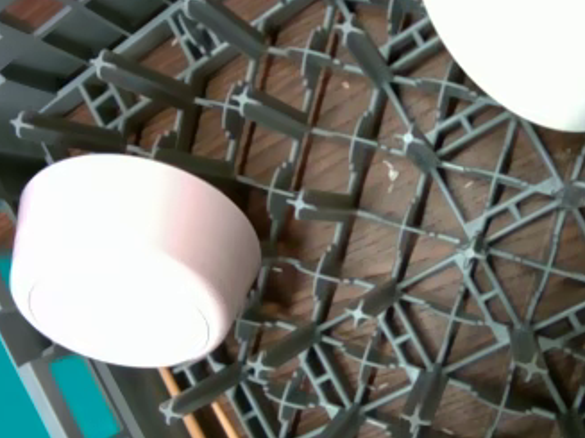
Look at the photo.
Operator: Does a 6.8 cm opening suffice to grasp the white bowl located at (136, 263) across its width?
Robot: No
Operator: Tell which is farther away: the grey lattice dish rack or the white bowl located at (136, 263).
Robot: grey lattice dish rack
